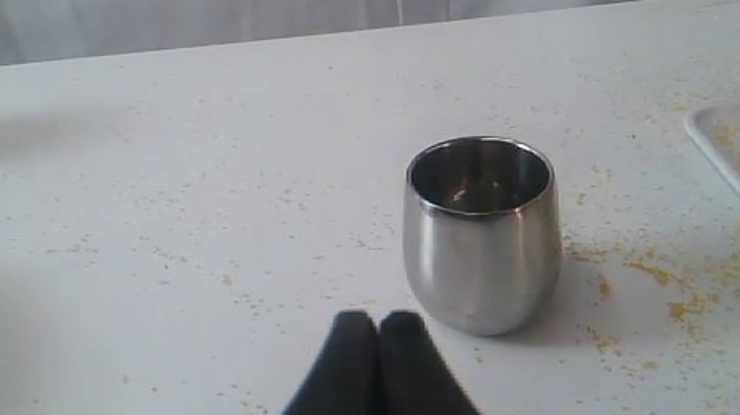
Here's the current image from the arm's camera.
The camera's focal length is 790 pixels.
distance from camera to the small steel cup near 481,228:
33.2 centimetres
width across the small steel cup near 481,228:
7.0 centimetres
